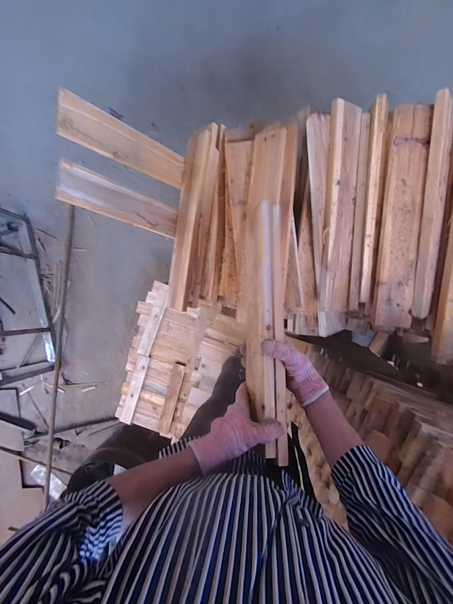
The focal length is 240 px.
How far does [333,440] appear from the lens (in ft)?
1.212

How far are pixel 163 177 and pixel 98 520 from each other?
0.701 metres

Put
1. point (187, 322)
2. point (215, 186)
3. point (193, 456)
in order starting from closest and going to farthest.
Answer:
point (193, 456)
point (215, 186)
point (187, 322)

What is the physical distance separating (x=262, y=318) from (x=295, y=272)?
0.725ft

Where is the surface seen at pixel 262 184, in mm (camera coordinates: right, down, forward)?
(93, -302, 616)

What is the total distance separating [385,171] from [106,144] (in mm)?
643

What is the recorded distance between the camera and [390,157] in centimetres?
55.2

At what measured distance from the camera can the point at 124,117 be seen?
6.967 feet

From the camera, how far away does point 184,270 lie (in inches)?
26.46

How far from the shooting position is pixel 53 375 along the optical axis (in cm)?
209.5

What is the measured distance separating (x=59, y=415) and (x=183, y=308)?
2.217 metres

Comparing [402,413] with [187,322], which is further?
[187,322]

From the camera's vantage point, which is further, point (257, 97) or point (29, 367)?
point (29, 367)

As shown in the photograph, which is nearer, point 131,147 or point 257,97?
point 131,147

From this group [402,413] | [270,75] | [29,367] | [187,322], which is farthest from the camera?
[29,367]

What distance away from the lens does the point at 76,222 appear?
2015 millimetres

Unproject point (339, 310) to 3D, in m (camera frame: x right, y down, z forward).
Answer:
(0.293, 0.021, 0.622)

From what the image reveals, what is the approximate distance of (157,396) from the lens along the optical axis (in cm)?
165.6

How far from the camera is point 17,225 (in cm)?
206.4

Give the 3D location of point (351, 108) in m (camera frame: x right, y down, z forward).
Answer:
(0.295, -0.456, 0.562)

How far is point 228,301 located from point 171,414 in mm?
1213

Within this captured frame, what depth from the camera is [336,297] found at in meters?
0.606

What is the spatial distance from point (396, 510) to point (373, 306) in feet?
1.311
